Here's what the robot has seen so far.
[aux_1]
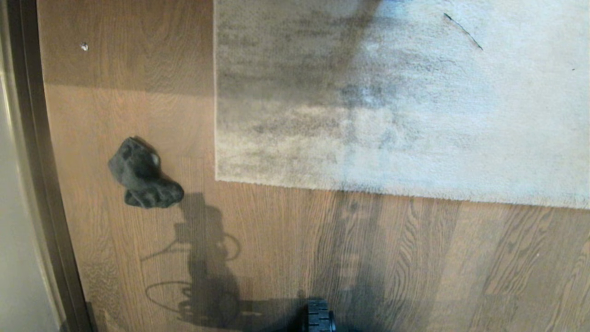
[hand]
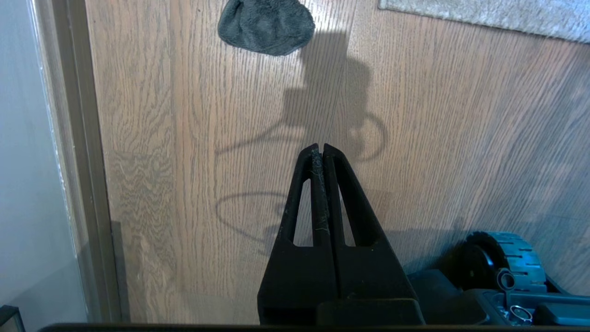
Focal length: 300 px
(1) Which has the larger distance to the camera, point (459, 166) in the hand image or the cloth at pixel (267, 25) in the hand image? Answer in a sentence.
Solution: Point (459, 166) in the hand image is further.
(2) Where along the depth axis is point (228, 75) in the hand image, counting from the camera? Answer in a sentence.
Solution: The camera is 45.2 cm from point (228, 75) in the hand image.
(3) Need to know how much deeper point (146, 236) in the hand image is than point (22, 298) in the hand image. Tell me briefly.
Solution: 16.0 cm.
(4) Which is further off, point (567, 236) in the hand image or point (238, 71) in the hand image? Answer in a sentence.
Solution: Point (567, 236) in the hand image is the farther one.
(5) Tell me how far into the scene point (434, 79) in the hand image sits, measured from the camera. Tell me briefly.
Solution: 44.5 cm.
